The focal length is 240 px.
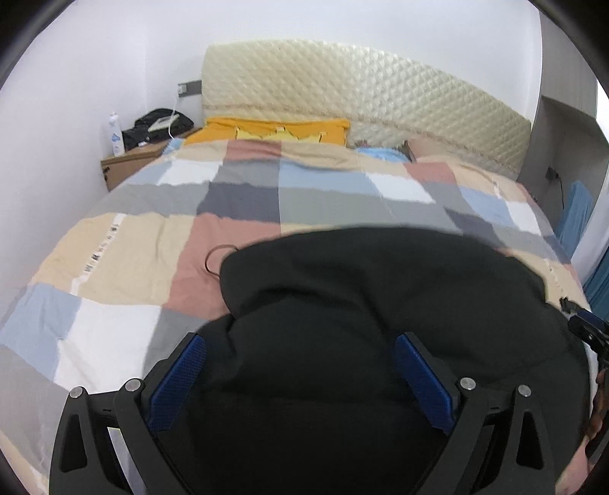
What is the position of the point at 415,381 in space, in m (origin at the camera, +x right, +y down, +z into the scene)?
(0.048, 0.056, 0.080)

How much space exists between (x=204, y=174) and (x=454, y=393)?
2.242 ft

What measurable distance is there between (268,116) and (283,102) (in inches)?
3.73

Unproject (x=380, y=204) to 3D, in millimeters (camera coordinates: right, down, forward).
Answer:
(183, -106, 547)

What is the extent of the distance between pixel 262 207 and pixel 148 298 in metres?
0.293

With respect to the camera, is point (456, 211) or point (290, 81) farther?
point (290, 81)

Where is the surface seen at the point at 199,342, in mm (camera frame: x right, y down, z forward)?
(-52, 45, 100)

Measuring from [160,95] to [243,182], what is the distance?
107.1 centimetres

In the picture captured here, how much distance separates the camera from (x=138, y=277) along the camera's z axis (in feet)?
0.977

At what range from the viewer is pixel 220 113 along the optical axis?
0.936 metres

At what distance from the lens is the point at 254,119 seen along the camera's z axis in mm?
933

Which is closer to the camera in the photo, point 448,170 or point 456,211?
point 456,211

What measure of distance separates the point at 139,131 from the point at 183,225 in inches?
36.53

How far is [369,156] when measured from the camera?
2.515 ft

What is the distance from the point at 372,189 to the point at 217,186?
405mm

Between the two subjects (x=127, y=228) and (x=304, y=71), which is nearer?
(x=127, y=228)

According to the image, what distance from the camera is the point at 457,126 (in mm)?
848

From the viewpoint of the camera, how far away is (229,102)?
90.6cm

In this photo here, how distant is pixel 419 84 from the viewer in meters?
0.780

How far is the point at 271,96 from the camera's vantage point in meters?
0.887

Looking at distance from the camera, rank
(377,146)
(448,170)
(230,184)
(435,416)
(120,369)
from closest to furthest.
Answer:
(435,416) < (120,369) < (230,184) < (448,170) < (377,146)

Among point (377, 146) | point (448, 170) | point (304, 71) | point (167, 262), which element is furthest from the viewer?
point (377, 146)

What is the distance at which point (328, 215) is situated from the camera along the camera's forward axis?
482mm
